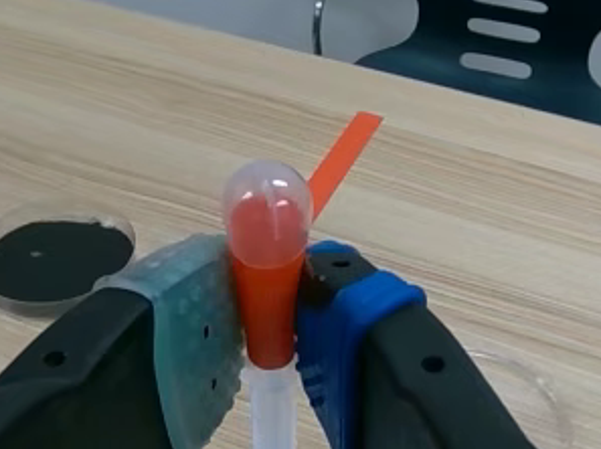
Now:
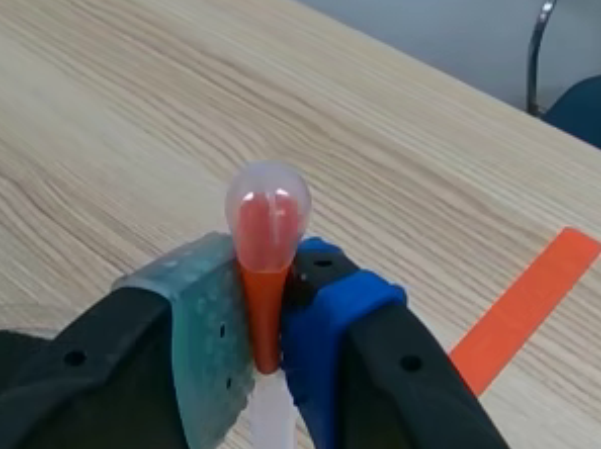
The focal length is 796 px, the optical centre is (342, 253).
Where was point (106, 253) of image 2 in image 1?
[79, 174]
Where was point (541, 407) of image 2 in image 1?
[363, 197]
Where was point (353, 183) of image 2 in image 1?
[221, 111]
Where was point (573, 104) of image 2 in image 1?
hidden
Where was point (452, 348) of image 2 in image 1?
[306, 181]
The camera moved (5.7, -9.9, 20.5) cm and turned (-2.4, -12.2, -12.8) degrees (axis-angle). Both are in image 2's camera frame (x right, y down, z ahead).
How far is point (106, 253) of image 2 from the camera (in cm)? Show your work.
In image 1: (79, 174)
Lens distortion: small
With the camera's turn undone = (79, 174) rotated by (2.4, 12.2, 12.8) degrees = (281, 109)
Disparity in x = 281 - 106 = 175 px
Pixels from centre = 281 - 342 = -61 px
Depth = (focal length × move right - pixels from centre × move ahead) / disparity = (796 × 5.7 - (-61) × 20.5) / 175 = (4537.2 - (-1250.5)) / 175 = 5787.7 / 175 = 33.1 cm
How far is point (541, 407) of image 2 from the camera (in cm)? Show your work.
In image 1: (363, 197)
Lens distortion: small
With the camera's turn undone = (363, 197) rotated by (2.4, 12.2, 12.8) degrees = (552, 187)
Disparity in y = 187 - 407 = -220 px
Pixels from centre = 187 - 253 = -66 px
Depth = (focal length × move down - pixels from centre × move ahead) / disparity = (796 × (-9.9) - (-66) × 20.5) / (-220) = (-7880.4 - (-1353)) / (-220) = -6527.4 / (-220) = 29.7 cm
